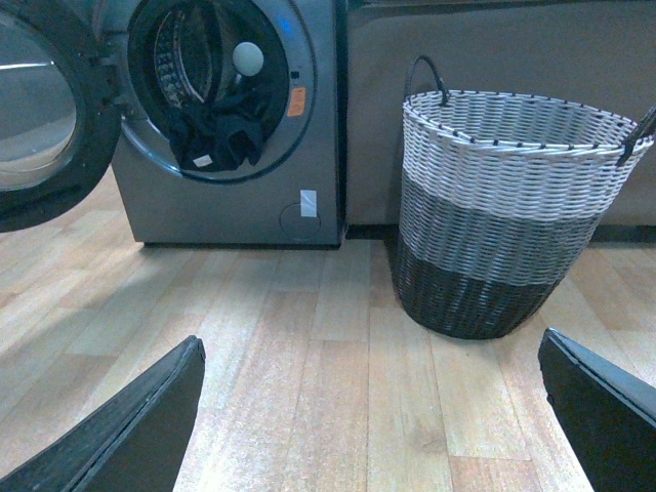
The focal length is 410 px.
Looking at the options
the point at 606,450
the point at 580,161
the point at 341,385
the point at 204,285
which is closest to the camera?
the point at 606,450

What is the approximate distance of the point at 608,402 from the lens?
3.08 inches

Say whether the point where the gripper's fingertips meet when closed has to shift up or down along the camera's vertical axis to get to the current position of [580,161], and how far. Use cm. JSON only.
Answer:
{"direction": "up", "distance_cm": 16.2}

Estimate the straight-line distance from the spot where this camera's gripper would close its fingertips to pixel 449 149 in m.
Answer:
0.66

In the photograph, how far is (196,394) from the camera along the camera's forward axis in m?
0.10

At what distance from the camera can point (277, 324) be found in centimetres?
94.2

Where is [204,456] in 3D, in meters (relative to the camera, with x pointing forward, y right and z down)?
(0.649, -0.198, 0.329)

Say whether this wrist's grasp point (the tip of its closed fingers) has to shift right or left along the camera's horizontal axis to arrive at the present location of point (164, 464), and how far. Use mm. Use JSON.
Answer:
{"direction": "left", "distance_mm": 41}

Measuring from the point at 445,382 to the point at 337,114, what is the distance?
0.65 metres

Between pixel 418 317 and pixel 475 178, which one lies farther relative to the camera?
pixel 418 317

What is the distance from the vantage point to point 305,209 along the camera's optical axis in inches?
44.15

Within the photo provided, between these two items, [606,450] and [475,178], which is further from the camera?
[475,178]

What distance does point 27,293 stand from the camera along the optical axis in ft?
3.49

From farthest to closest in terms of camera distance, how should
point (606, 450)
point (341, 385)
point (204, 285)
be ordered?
1. point (204, 285)
2. point (341, 385)
3. point (606, 450)

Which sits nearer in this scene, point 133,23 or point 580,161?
point 580,161

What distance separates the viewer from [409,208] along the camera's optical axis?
0.84 meters

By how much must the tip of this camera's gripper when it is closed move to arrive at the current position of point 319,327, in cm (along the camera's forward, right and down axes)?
(83.3, -2.9, 15.2)

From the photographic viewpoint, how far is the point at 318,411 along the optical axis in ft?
2.38

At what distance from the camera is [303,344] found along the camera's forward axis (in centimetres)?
87.9

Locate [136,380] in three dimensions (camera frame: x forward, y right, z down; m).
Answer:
(0.083, -0.039, 0.027)

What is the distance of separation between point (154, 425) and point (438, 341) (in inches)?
33.76

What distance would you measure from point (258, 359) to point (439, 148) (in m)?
0.54

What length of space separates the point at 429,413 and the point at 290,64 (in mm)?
778

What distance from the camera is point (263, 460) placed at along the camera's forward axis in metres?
0.64

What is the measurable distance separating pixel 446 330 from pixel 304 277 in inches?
15.29

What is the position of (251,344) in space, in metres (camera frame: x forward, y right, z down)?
(0.884, -0.166, 0.204)

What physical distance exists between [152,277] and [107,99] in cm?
45.6
